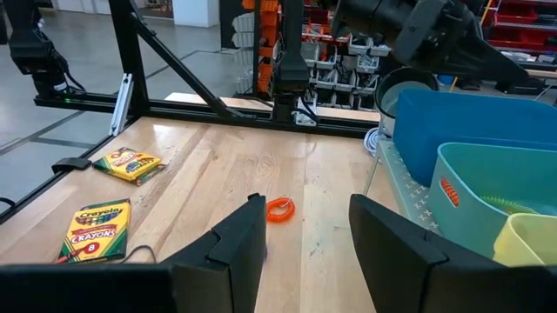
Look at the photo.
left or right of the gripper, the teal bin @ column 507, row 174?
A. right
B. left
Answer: A.
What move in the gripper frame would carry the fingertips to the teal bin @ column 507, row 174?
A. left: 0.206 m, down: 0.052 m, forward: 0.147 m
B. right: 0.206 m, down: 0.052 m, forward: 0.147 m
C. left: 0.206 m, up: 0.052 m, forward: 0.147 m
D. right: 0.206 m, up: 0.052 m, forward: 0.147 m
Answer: B.
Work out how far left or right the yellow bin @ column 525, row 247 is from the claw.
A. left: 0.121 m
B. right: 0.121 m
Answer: B.
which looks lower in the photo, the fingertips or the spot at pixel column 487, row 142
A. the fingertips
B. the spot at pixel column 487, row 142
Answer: A.
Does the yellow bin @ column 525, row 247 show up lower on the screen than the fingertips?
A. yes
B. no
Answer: A.
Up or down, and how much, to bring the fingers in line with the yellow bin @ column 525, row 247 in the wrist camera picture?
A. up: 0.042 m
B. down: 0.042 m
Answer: B.
